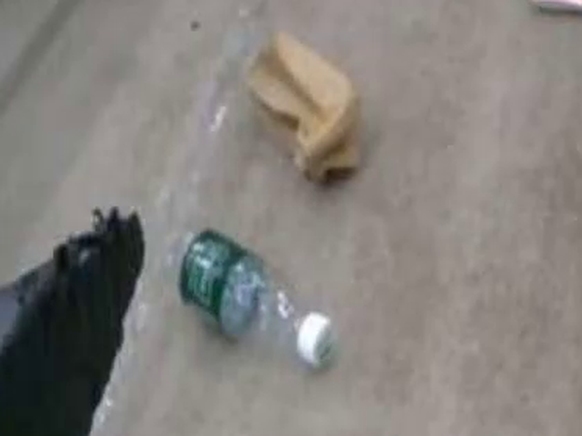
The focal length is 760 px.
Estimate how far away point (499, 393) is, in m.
0.619
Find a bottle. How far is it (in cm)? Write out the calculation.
Position in the image: (227, 280)
Endpoints: (186, 248), (321, 366)
Apparent span = √((321 - 186)² + (366 - 248)²) = 179 px
True span ≈ 15.2 cm
Depth = focal length · true span / apparent span = 760 · 15.2 / 179 = 64.5 cm
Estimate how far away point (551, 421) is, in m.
0.594
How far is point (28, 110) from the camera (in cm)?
100.4
